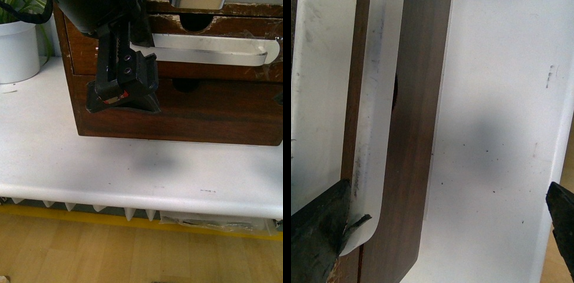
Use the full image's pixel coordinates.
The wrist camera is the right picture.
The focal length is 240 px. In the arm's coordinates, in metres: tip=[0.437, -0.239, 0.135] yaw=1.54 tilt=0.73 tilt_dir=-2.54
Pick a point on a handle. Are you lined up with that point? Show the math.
Handle: pixel (378, 118)
Going straight down, the gripper lands at: (502, 170)
Error right in the image ≈ -0.023 m
Error up in the image ≈ 0.028 m
Image right, in the arm's axes = (cos(yaw), sin(yaw)) = (cos(1.54), sin(1.54)) = (0.031, 1.000)
Image up, in the arm's axes = (-sin(yaw), cos(yaw)) = (-1.000, 0.031)
Move = error right × image right + error up × image up = -0.023 × (0.031, 1.000) + 0.028 × (-1.000, 0.031) = (-0.029, -0.022) m
Target = tip + move = (0.437, -0.239) + (-0.029, -0.022) = (0.408, -0.261) m
Distance to move = √((-0.029)² + (-0.022)²) = 0.036 m
Lined up (within 0.02 m)? 0.036 ≥ 0.02, so no
